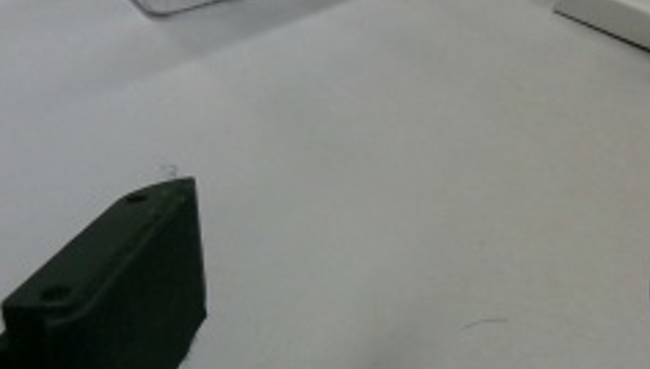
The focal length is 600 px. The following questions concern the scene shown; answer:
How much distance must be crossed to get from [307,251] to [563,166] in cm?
11.1

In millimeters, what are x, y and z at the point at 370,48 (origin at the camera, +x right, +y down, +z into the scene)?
(21, -61, 266)

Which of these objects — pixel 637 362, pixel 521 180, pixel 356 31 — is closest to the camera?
pixel 637 362

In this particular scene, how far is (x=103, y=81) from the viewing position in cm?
22.9

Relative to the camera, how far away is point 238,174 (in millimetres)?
206

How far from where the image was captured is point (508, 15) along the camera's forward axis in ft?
0.993

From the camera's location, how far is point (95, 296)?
0.069 m

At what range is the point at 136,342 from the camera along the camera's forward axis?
0.253 feet

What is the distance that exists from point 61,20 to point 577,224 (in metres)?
0.217

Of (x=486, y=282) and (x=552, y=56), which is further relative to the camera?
(x=552, y=56)

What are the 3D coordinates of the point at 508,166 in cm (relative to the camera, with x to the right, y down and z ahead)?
(7.1, -0.7, 22.5)

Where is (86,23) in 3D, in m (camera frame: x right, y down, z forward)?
(-0.096, -0.066, 0.252)

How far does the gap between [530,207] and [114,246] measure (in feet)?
0.550

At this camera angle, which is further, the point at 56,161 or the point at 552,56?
the point at 552,56

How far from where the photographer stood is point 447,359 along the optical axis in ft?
0.549

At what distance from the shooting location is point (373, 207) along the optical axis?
203 mm

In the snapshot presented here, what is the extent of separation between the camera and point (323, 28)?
0.271m

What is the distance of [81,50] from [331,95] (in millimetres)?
98

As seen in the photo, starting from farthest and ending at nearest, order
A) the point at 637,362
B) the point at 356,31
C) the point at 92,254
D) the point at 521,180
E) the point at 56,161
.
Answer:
the point at 356,31
the point at 521,180
the point at 56,161
the point at 637,362
the point at 92,254

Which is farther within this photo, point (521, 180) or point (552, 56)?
point (552, 56)

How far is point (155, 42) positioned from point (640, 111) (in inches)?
8.45

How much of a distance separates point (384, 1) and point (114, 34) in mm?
127

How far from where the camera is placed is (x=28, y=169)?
197 millimetres
